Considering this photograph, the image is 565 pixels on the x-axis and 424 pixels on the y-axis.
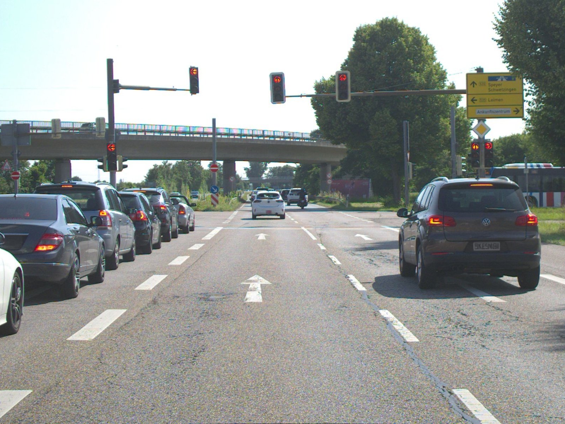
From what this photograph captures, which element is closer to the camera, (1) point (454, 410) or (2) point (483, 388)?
(1) point (454, 410)

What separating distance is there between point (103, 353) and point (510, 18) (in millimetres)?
31619

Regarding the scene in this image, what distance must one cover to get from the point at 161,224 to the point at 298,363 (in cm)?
1802

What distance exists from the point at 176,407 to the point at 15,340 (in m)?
4.18

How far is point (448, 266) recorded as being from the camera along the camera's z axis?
1714 cm

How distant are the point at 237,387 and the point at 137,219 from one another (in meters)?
14.9

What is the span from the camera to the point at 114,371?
999cm

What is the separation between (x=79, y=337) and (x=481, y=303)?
6232mm

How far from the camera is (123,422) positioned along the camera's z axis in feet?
25.7

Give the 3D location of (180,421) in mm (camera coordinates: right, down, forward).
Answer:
(-668, 1362, 7933)

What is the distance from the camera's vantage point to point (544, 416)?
8.08 m

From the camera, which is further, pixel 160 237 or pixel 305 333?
pixel 160 237

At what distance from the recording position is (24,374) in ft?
31.9

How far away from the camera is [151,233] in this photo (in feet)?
91.5

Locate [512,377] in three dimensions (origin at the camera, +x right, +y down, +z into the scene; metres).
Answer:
(1.84, 1.31, 9.64)

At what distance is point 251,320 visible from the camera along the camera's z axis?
13795 mm

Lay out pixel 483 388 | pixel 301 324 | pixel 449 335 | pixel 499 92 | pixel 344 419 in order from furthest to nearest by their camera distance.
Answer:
pixel 499 92, pixel 301 324, pixel 449 335, pixel 483 388, pixel 344 419

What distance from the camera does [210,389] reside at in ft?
29.9

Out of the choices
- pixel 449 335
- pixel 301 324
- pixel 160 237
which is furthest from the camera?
pixel 160 237

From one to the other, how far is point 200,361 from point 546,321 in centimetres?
496

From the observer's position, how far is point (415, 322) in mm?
13628

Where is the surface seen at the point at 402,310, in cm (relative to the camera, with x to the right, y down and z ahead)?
(150, 121, 1503)

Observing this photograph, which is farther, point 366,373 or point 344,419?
point 366,373
